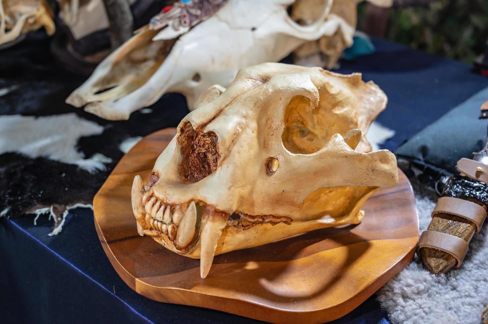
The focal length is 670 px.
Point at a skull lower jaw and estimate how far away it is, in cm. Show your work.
Position in the image: (218, 226)
Edge pixels: (140, 224), (358, 222)
Size in the image = √((358 − 140)² + (224 − 222)²) = 218 px
Physical size ≈ 21.5 cm
Distance = focal length × physical size ÷ size in the image = 670 × 21.5 ÷ 218 = 66.1 cm
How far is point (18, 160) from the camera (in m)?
0.894
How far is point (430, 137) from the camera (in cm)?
91.8
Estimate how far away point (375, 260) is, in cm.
69.3
